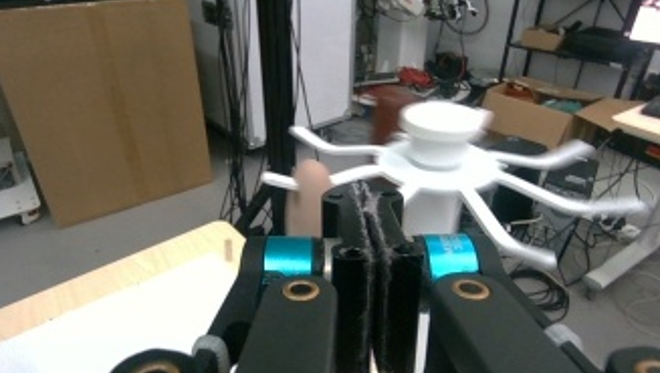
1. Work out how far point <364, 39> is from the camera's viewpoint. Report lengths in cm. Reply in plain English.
The z-distance from the camera to point <364, 39> is 304.5 centimeters.
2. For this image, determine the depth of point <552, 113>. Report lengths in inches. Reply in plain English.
The range from the camera to point <552, 113> is 89.8 inches.
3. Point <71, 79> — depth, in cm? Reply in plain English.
Seen from the camera, point <71, 79> lies at a depth of 164.4 centimeters.
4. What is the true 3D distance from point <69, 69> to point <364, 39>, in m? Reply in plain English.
In the real scene, point <69, 69> and point <364, 39> are separated by 1.950 meters, point to point.
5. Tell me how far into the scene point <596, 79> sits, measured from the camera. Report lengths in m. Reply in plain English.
In camera coordinates, point <596, 79> has a depth of 2.632 meters.
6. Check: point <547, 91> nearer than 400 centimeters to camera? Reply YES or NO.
YES
